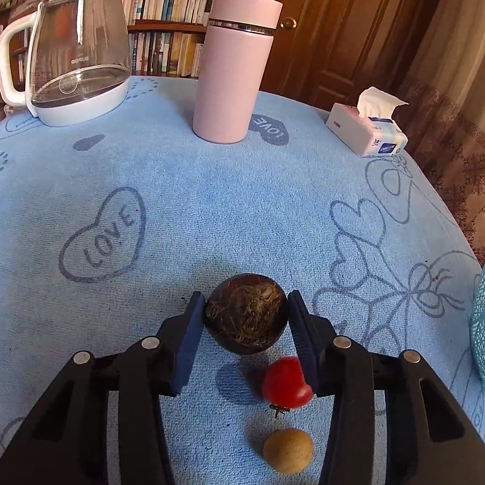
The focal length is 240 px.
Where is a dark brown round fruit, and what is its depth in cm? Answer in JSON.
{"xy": [247, 308], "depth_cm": 10.5}
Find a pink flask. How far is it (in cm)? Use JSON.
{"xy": [234, 83], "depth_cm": 19.1}
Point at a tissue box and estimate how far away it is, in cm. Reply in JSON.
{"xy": [366, 135], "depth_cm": 28.8}
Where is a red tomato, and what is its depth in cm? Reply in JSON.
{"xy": [284, 387], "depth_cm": 9.5}
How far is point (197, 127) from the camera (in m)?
0.236
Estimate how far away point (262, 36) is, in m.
0.155
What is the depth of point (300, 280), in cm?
16.0
